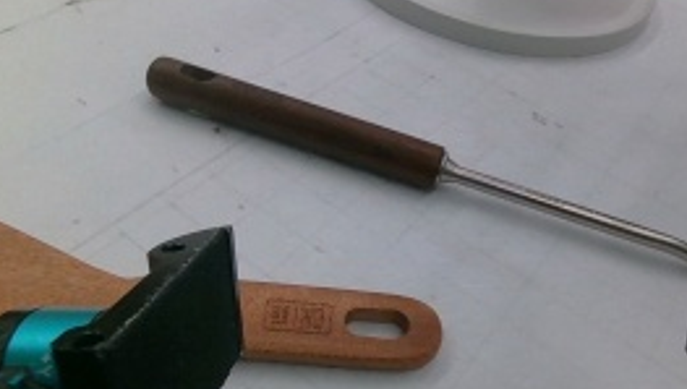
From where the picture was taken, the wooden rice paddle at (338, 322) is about 17.3 centimetres away.
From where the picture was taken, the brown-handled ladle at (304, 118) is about 22.9 centimetres away.
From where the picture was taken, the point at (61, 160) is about 22.5 centimetres away.
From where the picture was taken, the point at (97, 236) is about 20.1 centimetres away.
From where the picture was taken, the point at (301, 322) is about 17.2 centimetres away.
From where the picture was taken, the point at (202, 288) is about 8.9 centimetres away.
